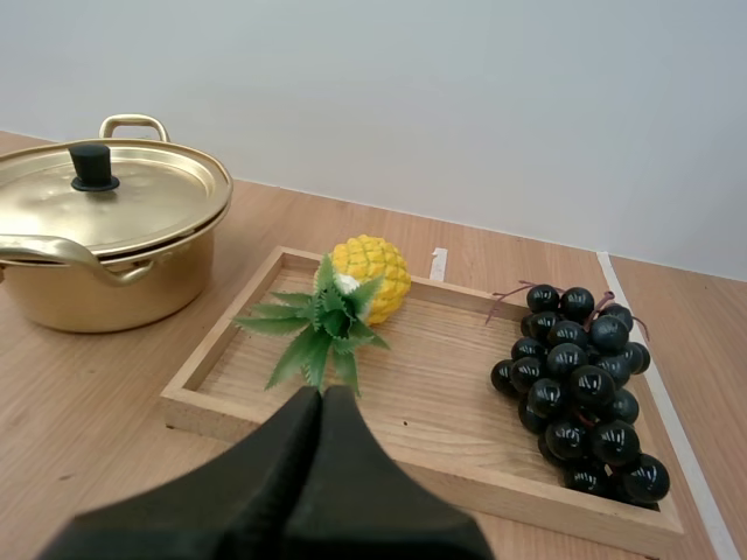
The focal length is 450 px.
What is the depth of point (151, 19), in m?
0.422
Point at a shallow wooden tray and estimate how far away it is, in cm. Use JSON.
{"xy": [432, 407], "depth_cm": 26.8}
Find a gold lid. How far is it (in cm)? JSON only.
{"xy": [172, 189], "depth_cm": 31.2}
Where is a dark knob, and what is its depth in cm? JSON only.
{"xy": [91, 158], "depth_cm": 27.7}
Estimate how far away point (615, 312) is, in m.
0.283
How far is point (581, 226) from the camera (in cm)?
45.8
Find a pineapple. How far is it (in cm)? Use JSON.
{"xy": [367, 257], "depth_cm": 28.5}
